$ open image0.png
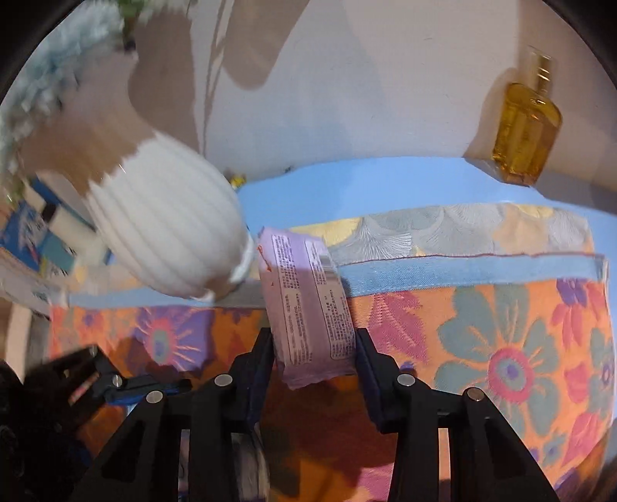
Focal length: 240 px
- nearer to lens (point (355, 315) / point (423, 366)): Point (423, 366).
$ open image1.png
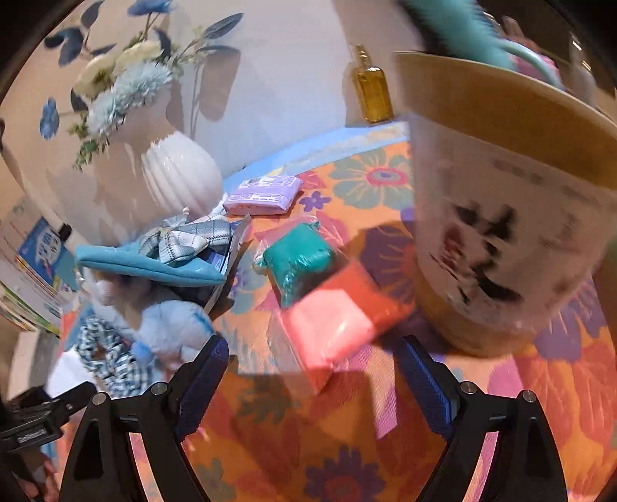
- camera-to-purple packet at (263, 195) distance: 21 centimeters.
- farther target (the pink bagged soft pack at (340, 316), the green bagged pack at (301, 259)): The green bagged pack.
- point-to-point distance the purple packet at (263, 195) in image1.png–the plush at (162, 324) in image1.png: 14 centimeters.
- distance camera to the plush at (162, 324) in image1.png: 12 centimeters.
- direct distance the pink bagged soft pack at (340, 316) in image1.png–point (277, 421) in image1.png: 7 centimeters.
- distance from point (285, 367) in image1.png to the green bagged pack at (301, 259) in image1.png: 6 centimeters.
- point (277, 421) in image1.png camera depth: 11 centimeters.
